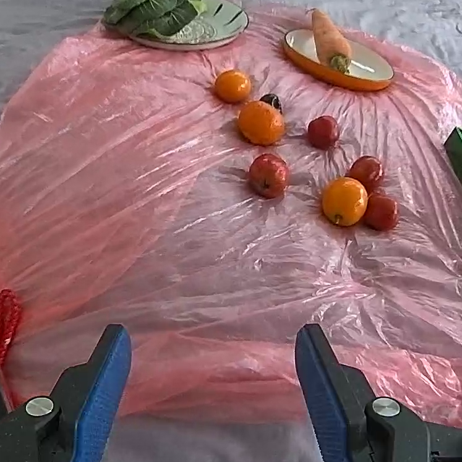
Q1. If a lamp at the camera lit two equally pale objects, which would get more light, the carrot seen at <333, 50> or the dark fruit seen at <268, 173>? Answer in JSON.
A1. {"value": "the dark fruit"}

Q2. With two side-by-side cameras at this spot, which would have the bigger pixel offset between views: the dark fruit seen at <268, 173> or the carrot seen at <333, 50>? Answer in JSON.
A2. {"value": "the dark fruit"}

